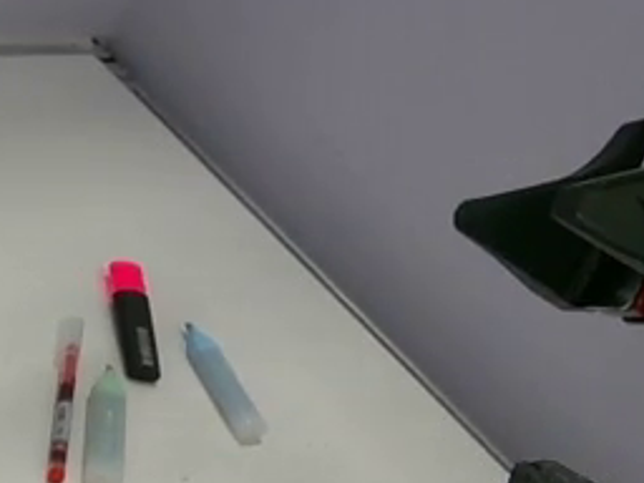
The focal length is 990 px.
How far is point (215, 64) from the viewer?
98.3 cm

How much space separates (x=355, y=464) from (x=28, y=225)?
29.3 cm

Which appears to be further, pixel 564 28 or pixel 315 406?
pixel 564 28

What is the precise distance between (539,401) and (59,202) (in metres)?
0.439

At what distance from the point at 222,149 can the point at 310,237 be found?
0.129 metres

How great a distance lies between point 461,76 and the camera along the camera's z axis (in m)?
0.858

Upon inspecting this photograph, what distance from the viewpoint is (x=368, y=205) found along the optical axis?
916 mm

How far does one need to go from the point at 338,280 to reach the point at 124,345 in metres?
0.327

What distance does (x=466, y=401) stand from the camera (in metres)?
0.894

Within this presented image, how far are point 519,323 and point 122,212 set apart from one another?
1.149 feet

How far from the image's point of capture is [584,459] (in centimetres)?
84.4

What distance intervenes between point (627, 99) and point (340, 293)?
0.930 feet

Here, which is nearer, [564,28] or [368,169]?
[564,28]

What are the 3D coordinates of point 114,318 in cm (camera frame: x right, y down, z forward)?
(-14.4, 5.3, 67.5)

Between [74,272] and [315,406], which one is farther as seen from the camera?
[315,406]

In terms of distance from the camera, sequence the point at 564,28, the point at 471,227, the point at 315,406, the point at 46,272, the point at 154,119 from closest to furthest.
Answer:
1. the point at 471,227
2. the point at 46,272
3. the point at 315,406
4. the point at 564,28
5. the point at 154,119

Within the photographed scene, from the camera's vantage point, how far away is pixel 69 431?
56.4 centimetres

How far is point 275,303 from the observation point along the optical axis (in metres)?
0.816

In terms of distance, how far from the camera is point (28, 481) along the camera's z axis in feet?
1.726

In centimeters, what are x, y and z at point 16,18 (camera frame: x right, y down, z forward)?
(-27.9, -20.2, 91.1)

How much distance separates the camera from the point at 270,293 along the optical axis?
82.1 cm

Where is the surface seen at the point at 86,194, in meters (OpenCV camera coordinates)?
(-0.186, -0.036, 0.776)

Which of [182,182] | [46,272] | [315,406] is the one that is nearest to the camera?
[46,272]
